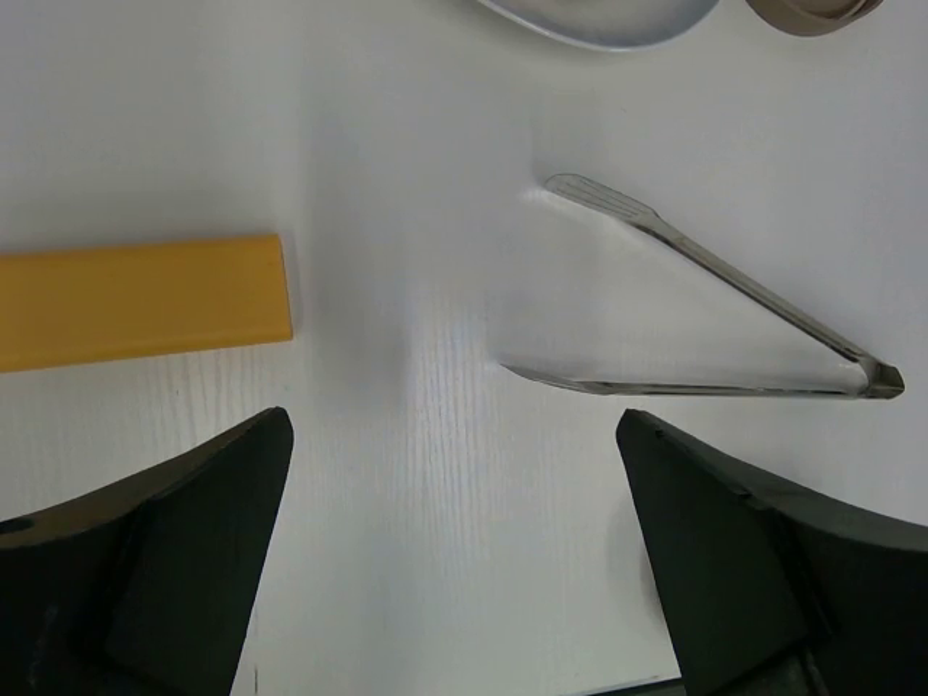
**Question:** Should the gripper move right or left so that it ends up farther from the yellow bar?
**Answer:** Right.

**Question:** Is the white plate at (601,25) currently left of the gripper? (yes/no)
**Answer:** No.

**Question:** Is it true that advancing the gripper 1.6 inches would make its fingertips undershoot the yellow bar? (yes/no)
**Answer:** Yes.

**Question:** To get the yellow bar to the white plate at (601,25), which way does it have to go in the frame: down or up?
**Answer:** Up.

